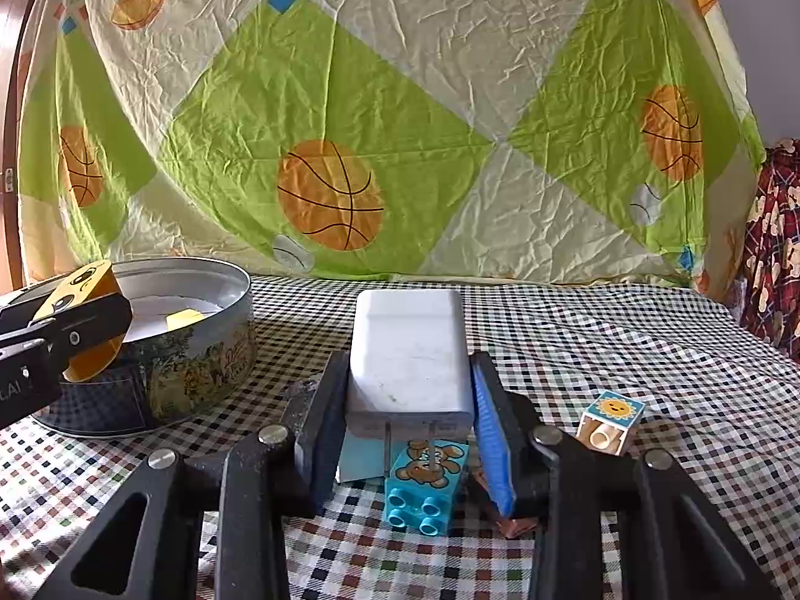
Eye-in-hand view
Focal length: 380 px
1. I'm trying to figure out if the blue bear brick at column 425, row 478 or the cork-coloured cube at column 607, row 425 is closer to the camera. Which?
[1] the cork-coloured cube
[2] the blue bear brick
2
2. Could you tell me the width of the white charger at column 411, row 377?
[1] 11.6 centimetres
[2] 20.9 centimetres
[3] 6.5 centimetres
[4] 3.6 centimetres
4
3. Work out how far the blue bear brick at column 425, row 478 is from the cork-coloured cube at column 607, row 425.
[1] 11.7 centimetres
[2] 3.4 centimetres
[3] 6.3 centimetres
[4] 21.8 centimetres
1
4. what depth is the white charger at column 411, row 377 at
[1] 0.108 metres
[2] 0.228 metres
1
